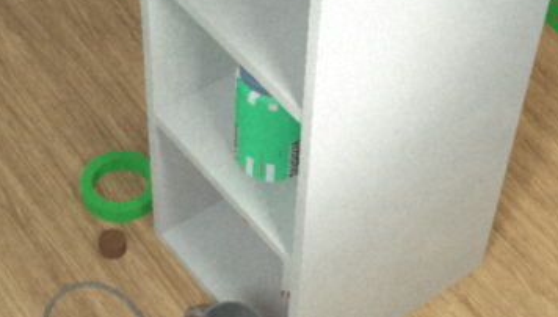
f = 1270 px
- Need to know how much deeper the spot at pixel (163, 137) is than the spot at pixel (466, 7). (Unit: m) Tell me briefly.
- About 0.32 metres further away.
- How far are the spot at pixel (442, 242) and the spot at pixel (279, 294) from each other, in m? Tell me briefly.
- About 0.22 metres, straight-line.
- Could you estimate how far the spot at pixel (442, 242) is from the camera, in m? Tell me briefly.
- It's about 1.55 metres away.
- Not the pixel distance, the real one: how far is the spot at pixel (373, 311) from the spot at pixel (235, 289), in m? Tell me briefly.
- My estimate is 0.19 metres.
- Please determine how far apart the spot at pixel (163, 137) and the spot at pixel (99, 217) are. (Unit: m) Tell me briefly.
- It's about 0.22 metres.
